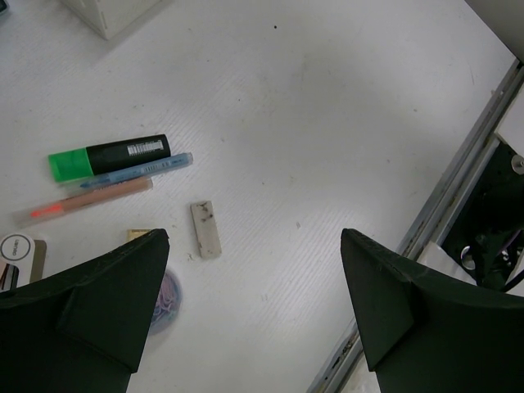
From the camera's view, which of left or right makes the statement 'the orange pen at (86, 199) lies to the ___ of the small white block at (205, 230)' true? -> Left.
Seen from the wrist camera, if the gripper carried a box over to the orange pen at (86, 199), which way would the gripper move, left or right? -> Left.
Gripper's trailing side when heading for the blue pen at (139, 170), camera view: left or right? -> Right.
